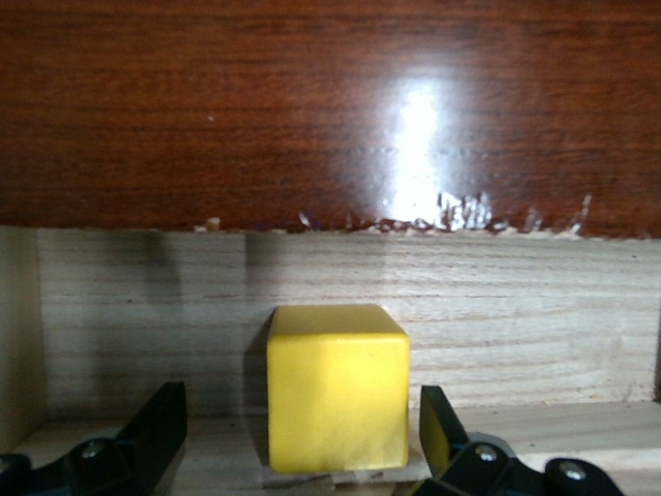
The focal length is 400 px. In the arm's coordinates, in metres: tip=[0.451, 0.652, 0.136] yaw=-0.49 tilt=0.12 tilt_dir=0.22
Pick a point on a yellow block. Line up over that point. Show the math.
Yellow block: at (338, 357)
Spot straight below the gripper: (306, 395)
Error right in the image ~ 0.010 m
Error up in the image ~ 0.024 m
Image right, in the arm's axes = (cos(yaw), sin(yaw)) = (cos(-0.49), sin(-0.49)) = (0.882, -0.471)
Image up, in the arm's axes = (-sin(yaw), cos(yaw)) = (0.471, 0.882)
Move = error right * image right + error up * image up = 0.010 * (0.882, -0.471) + 0.024 * (0.471, 0.882) = (0.020, 0.016) m
Goal = tip + move = (0.451, 0.652) + (0.020, 0.016) = (0.471, 0.668) m
Distance to move = sqrt(0.020**2 + 0.016**2) = 0.026 m
Lined up to begin with (within 0.02 m)? 0.026 >= 0.02, so no
